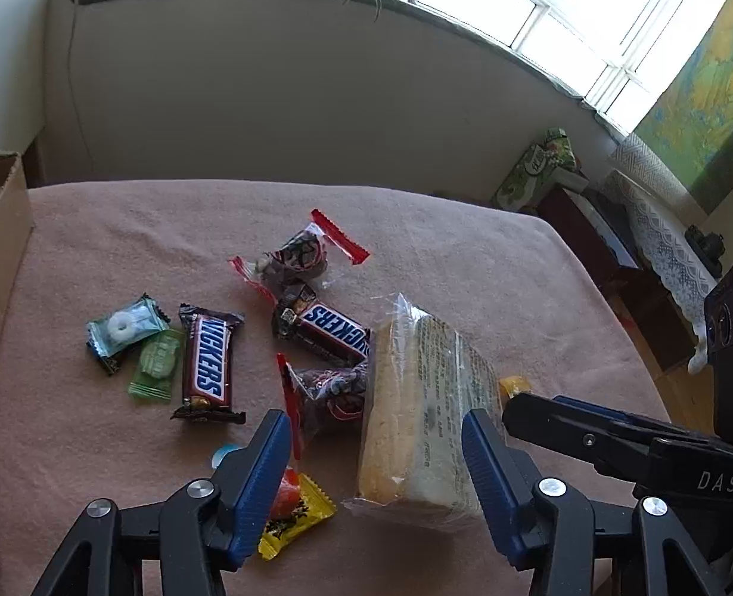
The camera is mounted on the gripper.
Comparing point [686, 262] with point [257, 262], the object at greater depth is point [686, 262].
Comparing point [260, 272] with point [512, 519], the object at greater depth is point [260, 272].
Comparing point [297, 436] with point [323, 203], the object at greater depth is point [323, 203].
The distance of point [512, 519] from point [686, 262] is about 124 cm.
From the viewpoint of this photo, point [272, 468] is 9 cm away.
